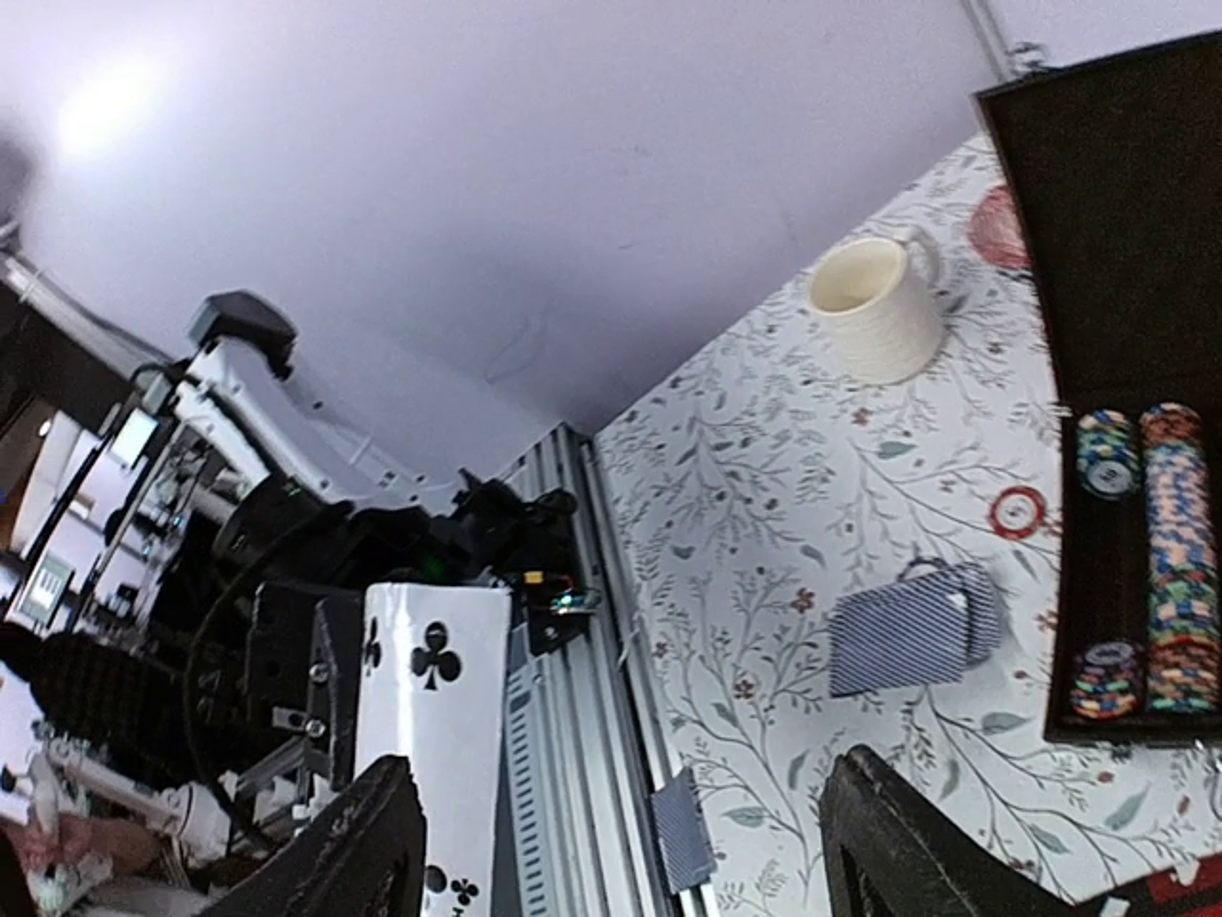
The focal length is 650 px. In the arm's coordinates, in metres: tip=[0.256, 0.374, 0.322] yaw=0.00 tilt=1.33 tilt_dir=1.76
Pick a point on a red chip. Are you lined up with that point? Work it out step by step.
Red chip: at (1016, 514)
Going straight down, the gripper lands at: (983, 880)
Error right in the picture ≈ 0.093 m
Error up in the picture ≈ 0.207 m
Picture right, in the arm's axes = (cos(yaw), sin(yaw)) = (cos(0.00), sin(0.00)) = (1.000, 0.000)
Picture up, in the arm's axes = (-sin(yaw), cos(yaw)) = (0.000, 1.000)
Move = error right × picture right + error up × picture up = 0.093 × (1.000, 0.000) + 0.207 × (0.000, 1.000) = (0.093, 0.207) m
Target = tip + move = (0.256, 0.374) + (0.093, 0.207) = (0.349, 0.581) m
Length of the move = √(0.093² + 0.207²) = 0.227 m
Lined up (within 0.02 m)? 0.227 ≥ 0.02, so no
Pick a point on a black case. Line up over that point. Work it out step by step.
Black case: at (1110, 144)
Going straight down, the gripper lands at: (983, 880)
Error right in the picture ≈ 0.259 m
Error up in the picture ≈ 0.287 m
Picture right, in the arm's axes = (cos(yaw), sin(yaw)) = (cos(0.00), sin(0.00)) = (1.000, 0.000)
Picture up, in the arm's axes = (-sin(yaw), cos(yaw)) = (0.000, 1.000)
Move = error right × picture right + error up × picture up = 0.259 × (1.000, 0.000) + 0.287 × (0.000, 1.000) = (0.259, 0.287) m
Target = tip + move = (0.256, 0.374) + (0.259, 0.287) = (0.515, 0.661) m
Length of the move = √(0.259² + 0.287²) = 0.387 m
Lined up before the move (within 0.02 m)? 0.387 ≥ 0.02, so no
